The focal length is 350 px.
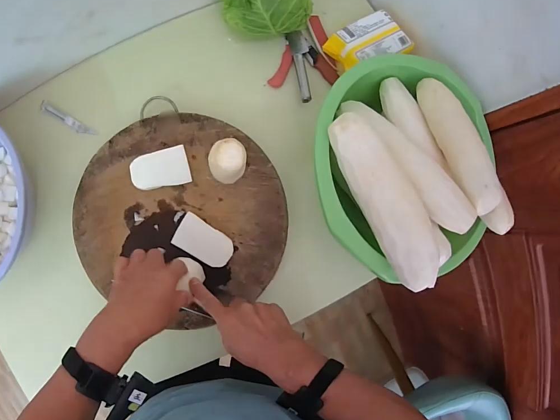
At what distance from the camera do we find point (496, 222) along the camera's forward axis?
456 mm

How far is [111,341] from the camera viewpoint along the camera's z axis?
0.984 ft

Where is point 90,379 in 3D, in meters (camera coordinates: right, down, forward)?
(-0.184, 0.176, 0.283)

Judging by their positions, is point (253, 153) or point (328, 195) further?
point (253, 153)

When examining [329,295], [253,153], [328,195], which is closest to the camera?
[328,195]

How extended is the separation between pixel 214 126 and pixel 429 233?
35.0cm

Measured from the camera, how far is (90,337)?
0.308m

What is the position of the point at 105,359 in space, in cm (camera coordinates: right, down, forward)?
(-16.6, 15.1, 28.9)

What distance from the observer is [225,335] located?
419 millimetres

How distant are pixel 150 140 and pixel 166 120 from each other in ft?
0.129

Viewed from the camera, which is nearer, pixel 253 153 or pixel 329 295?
pixel 253 153

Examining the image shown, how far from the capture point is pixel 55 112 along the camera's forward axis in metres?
0.496

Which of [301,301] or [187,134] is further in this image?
[301,301]

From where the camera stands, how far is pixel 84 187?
1.554 ft

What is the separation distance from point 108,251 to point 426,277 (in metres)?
0.456

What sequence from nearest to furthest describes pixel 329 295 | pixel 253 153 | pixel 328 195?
pixel 328 195 < pixel 253 153 < pixel 329 295

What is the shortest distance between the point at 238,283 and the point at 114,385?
24.9 centimetres

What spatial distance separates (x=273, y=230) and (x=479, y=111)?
40.4 cm

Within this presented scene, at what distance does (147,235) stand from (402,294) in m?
0.982

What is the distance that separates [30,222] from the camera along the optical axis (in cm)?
47.9

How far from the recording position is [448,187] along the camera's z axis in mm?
437

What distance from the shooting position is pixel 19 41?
360 mm

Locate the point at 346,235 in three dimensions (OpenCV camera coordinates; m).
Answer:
(0.091, 0.034, 0.463)
